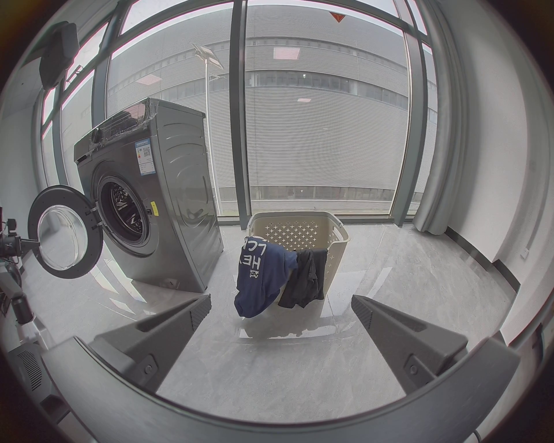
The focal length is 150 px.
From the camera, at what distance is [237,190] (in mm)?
1074

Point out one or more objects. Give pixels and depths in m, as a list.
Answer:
- navy shirt [260, 273]: 0.458 m
- basket [300, 237]: 0.763 m

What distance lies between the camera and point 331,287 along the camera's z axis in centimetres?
72.3

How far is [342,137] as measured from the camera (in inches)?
41.33

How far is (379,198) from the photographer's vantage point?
4.318ft

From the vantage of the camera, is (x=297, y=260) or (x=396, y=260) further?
(x=396, y=260)

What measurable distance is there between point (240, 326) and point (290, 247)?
0.46 m

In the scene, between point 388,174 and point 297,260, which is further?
point 388,174

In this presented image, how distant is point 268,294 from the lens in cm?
50.4

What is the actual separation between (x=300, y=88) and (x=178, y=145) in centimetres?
96.6

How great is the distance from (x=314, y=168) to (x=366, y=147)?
1.669 ft

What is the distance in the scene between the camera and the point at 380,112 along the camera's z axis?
926 millimetres

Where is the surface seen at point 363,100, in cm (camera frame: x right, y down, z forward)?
(68.8, -96.5, 89.3)

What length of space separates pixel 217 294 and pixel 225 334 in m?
0.22

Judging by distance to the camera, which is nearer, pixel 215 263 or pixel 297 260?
pixel 297 260

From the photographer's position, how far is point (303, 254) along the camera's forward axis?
48.8 cm

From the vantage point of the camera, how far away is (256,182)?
1.22 m

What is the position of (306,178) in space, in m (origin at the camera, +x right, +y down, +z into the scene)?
(0.247, -0.353, 1.218)
